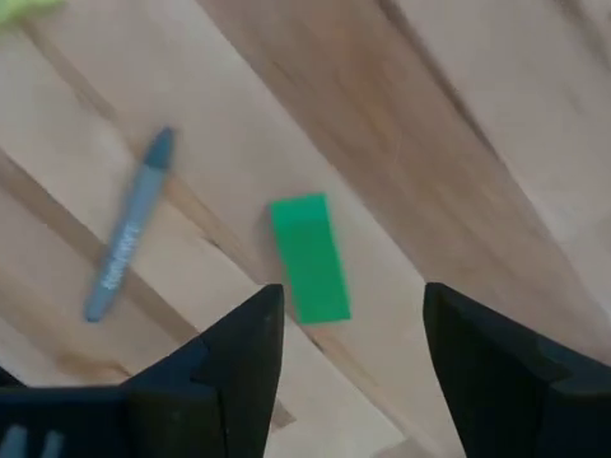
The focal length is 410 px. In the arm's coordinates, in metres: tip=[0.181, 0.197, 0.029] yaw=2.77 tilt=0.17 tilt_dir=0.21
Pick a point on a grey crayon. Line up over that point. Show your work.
Grey crayon: at (129, 242)
Where the gripper would land: (366, 234)
Error right in the picture ≈ -0.087 m
Error up in the picture ≈ -0.007 m
Picture right, in the arm's axes = (cos(yaw), sin(yaw)) = (cos(2.77), sin(2.77)) = (-0.932, 0.363)
Picture up, in the arm's axes = (-sin(yaw), cos(yaw)) = (-0.363, -0.932)
Move = error right · picture right + error up · picture up = -0.087 · (-0.932, 0.363) + (-0.007) · (-0.363, -0.932) = (0.084, -0.025) m
New position = tip + move = (0.181, 0.197) + (0.084, -0.025) = (0.265, 0.172) m
Distance to move = √(0.084² + (-0.025)²) = 0.088 m
Lined up to begin with (within 0.02 m)? 0.088 ≥ 0.02, so no
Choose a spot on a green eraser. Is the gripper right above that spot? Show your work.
Green eraser: at (308, 258)
Where the gripper would land: (366, 234)
Error right in the picture ≈ -0.020 m
Error up in the picture ≈ -0.011 m
Picture right, in the arm's axes = (cos(yaw), sin(yaw)) = (cos(2.77), sin(2.77)) = (-0.932, 0.363)
Picture up, in the arm's axes = (-sin(yaw), cos(yaw)) = (-0.363, -0.932)
Move = error right · picture right + error up · picture up = -0.020 · (-0.932, 0.363) + (-0.011) · (-0.363, -0.932) = (0.023, 0.003) m
New position = tip + move = (0.181, 0.197) + (0.023, 0.003) = (0.204, 0.200) m
Distance to move = √(0.023² + 0.003²) = 0.023 m
Lined up (within 0.02 m)? 0.023 ≥ 0.02, so no
